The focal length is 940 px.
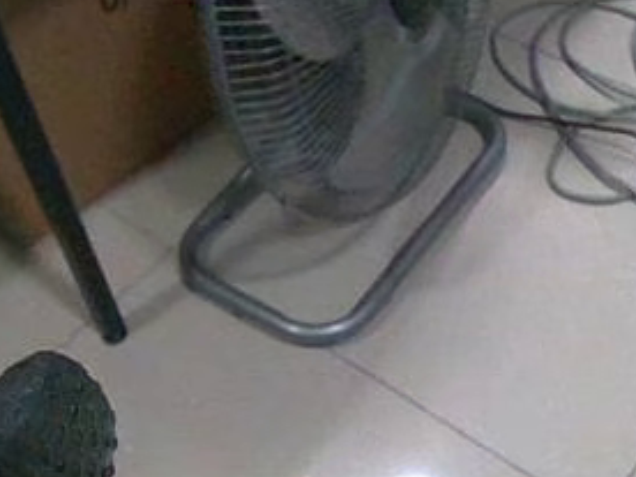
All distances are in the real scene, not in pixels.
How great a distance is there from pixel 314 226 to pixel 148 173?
21.3cm

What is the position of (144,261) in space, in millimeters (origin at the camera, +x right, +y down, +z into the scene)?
(-188, 26, 1022)

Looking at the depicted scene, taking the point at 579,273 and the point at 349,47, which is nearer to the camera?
the point at 349,47

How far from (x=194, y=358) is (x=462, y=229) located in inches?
12.67

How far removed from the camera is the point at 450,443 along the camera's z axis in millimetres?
863

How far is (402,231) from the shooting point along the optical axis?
3.386 feet

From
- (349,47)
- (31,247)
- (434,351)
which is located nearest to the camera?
(349,47)

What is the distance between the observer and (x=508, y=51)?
47.62 inches

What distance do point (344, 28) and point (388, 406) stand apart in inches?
13.81

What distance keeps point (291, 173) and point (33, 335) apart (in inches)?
14.00

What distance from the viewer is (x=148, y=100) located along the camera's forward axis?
1065 millimetres

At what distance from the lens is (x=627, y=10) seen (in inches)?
48.87

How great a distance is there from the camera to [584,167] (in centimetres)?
107.3

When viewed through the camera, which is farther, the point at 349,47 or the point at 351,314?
the point at 351,314

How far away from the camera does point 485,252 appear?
39.45 inches

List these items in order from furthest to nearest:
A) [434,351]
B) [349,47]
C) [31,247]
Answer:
1. [31,247]
2. [434,351]
3. [349,47]

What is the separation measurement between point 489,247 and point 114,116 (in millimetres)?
429

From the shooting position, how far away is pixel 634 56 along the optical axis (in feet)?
3.889

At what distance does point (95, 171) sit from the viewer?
105.2 centimetres

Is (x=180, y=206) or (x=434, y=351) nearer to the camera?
(x=434, y=351)

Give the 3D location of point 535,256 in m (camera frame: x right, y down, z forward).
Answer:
(0.230, 0.021, 0.995)

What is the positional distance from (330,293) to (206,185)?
8.47 inches

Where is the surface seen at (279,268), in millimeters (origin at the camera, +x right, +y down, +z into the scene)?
(-41, 33, 1007)
